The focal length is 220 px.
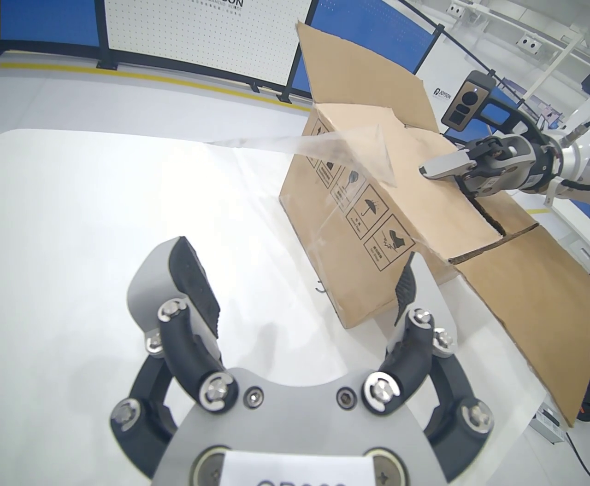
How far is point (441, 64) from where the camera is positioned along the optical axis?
244.0 centimetres

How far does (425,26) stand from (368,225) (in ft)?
10.15

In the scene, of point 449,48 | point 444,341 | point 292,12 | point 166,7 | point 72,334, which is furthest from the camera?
point 449,48

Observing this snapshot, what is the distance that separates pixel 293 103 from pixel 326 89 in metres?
2.35

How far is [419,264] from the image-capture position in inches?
4.30

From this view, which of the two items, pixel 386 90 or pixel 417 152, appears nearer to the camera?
pixel 417 152

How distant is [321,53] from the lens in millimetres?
280

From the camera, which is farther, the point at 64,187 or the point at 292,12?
the point at 292,12

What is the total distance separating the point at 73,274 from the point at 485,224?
0.43 meters

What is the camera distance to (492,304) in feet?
0.50

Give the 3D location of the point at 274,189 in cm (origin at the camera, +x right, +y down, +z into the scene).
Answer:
(-4.7, -9.5, 39.1)

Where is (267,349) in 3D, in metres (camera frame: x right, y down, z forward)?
(-0.037, 0.115, 0.237)

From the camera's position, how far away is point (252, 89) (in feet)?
6.79

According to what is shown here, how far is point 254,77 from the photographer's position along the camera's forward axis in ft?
6.46

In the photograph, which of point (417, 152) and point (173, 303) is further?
point (417, 152)

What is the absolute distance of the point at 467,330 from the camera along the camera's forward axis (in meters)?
0.36

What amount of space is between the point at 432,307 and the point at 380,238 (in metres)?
0.14

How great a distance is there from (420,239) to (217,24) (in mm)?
2288

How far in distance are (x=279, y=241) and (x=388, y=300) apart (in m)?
0.17

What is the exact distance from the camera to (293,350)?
24.6 cm

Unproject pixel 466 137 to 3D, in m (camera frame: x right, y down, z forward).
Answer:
(2.896, -1.866, 3.732)

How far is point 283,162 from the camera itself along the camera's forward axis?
1.472ft

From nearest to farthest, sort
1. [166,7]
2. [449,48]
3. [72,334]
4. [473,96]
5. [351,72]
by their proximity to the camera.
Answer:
[72,334]
[473,96]
[351,72]
[166,7]
[449,48]
